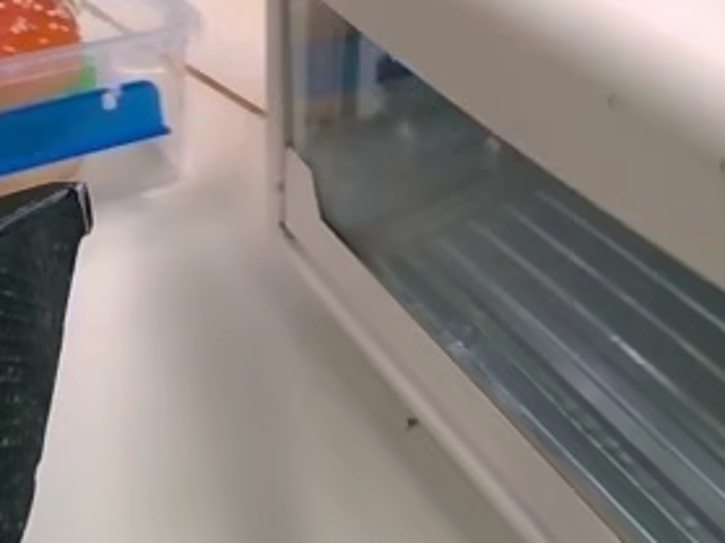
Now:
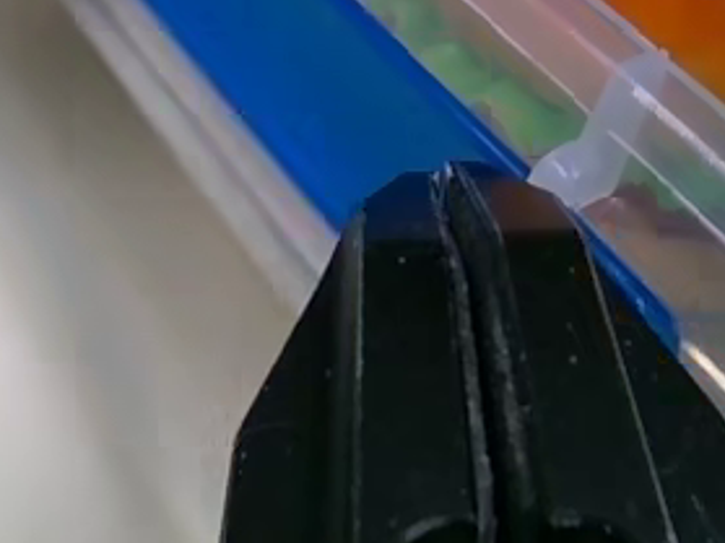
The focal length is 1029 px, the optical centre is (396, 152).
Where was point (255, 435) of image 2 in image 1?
on the gripper
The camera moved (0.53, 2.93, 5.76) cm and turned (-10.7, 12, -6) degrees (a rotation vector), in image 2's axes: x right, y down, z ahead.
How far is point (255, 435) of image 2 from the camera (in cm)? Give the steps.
Match in image 1: it moves with the camera, so can't triangulate
Depth by eye: about 6.5 cm
